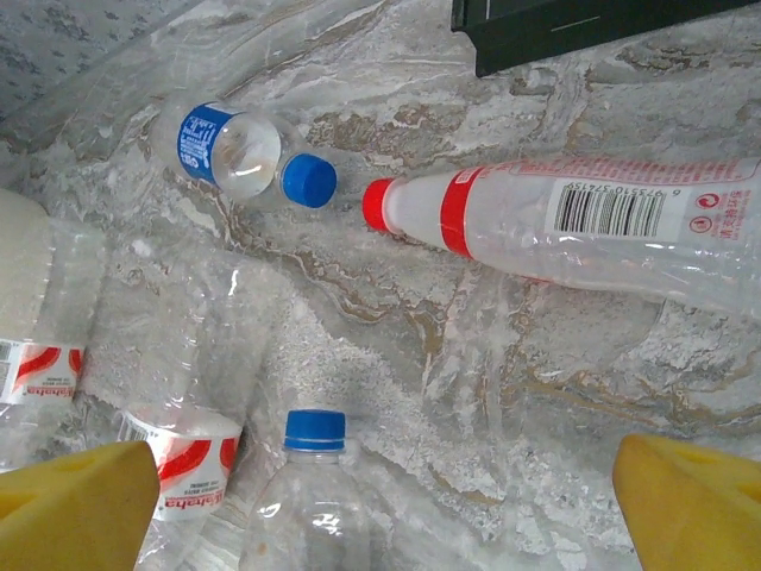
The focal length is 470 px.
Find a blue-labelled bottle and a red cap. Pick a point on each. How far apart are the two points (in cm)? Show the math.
Blue-labelled bottle: at (250, 154), depth ~ 29.4 cm
Red cap: at (373, 196), depth ~ 25.5 cm
Difference across the image ~ 8.7 cm
Depth difference = 29.4 - 25.5 = 3.9 cm
Total distance = sqrt(difference across the image**2 + depth difference**2) = sqrt(8.7**2 + 3.9**2) = 9.5 cm
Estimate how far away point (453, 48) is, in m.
0.289
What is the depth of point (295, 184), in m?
0.274
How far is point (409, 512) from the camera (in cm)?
23.5
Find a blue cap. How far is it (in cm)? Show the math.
Position in the image: (310, 179)
Opposite edges: (285, 169), (333, 193)
Apparent size = sqrt((333 - 285)**2 + (193 - 169)**2) = 54 px
Real size ~ 3.2 cm
Distance from the camera = focal length * real size / apparent size = 470 * 3.2 / 54 = 27.9 cm
